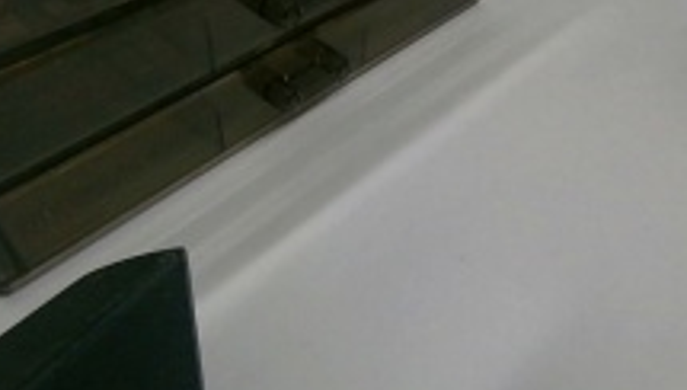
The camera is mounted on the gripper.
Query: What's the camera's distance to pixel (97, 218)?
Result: It's 0.230 metres away.
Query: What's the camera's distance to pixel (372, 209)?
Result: It's 0.245 metres away.
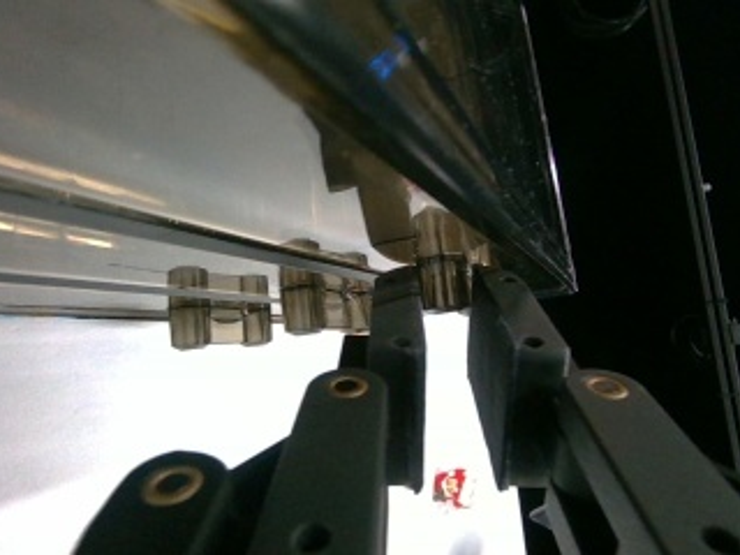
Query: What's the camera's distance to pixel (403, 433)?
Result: It's 0.077 metres away.
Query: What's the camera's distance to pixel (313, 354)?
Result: It's 0.216 metres away.
